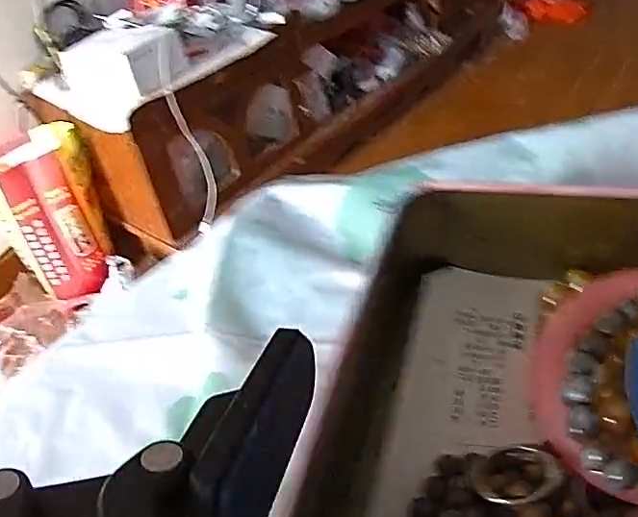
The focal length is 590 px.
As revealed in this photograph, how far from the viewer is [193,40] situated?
3.524ft

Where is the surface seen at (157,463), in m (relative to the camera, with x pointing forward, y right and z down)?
(0.081, -0.025, 0.030)

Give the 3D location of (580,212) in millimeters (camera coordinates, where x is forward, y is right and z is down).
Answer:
(176, 83, -14)

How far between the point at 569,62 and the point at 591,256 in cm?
173.6

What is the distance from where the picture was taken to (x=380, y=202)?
0.800 feet

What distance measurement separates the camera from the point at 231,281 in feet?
0.738

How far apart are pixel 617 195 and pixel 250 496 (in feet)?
0.470

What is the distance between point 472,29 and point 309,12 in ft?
2.499

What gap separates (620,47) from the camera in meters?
1.704

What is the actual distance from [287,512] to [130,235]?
1.223 metres

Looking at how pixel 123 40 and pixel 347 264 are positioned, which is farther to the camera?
pixel 123 40

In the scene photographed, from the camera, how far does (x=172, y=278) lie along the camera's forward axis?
237mm

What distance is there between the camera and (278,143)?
1279 mm

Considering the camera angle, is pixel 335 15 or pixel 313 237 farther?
pixel 335 15

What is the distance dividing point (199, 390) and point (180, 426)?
0.014 m

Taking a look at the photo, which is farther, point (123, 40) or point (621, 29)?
point (621, 29)

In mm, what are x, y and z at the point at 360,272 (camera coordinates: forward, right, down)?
(222, 15, 5)

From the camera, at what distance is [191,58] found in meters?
1.024

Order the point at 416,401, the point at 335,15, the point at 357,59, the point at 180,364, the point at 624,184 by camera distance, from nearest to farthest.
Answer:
the point at 416,401, the point at 180,364, the point at 624,184, the point at 335,15, the point at 357,59

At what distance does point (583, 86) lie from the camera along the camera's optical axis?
152.4 cm

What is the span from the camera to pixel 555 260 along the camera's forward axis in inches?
7.56

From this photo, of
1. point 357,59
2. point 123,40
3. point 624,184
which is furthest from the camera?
point 357,59

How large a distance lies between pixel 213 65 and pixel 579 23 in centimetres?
154.0
